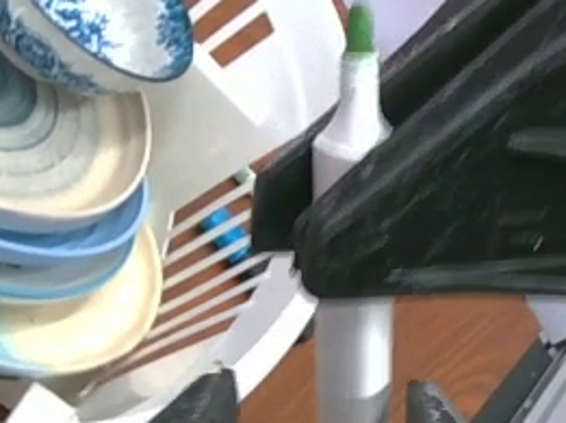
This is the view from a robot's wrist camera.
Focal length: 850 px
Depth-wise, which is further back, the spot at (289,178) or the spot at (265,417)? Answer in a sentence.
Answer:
The spot at (265,417) is deeper.
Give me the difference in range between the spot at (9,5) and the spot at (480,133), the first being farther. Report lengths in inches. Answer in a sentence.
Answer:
Depth difference is 10.1in.
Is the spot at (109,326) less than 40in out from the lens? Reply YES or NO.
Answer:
YES
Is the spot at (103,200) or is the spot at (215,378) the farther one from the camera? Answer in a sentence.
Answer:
The spot at (103,200), it's more distant.
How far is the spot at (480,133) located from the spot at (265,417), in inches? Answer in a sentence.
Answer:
They're about 16.6in apart.
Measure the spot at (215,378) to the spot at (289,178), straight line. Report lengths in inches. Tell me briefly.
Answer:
1.3in
